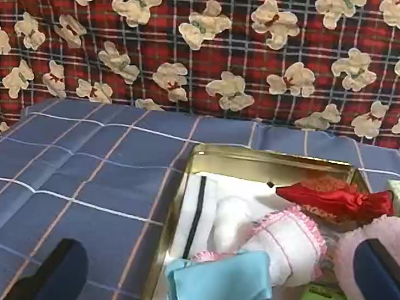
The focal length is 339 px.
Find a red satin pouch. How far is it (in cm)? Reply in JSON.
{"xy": [331, 201], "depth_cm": 29.4}
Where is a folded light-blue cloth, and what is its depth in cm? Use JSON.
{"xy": [218, 280], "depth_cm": 18.9}
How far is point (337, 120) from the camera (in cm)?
54.0
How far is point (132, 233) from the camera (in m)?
0.310
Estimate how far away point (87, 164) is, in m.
0.399
